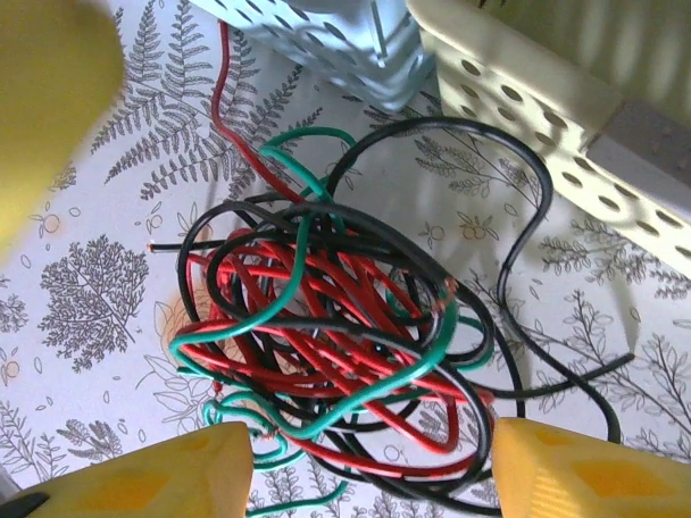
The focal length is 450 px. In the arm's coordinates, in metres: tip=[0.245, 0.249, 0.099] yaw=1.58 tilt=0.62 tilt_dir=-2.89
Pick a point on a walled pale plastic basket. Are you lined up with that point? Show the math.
Walled pale plastic basket: pixel (361, 44)
Where the gripper would land if lowered straight down: (405, 397)
Gap right in the picture ≈ -0.005 m
Gap up in the picture ≈ 0.110 m
Picture right, in the arm's axes = (cos(yaw), sin(yaw)) = (cos(1.58), sin(1.58)) = (-0.009, 1.000)
Picture up, in the arm's axes = (-sin(yaw), cos(yaw)) = (-1.000, -0.009)
Move = gap right × picture right + gap up × picture up = -0.005 × (-0.009, 1.000) + 0.110 × (-1.000, -0.009) = (-0.110, -0.006) m
New position = tip + move = (0.245, 0.249) + (-0.110, -0.006) = (0.135, 0.243) m
Length of the move = √((-0.110)² + (-0.006)²) = 0.110 m
Lined up (within 0.02 m)? 0.110 ≥ 0.02, so no
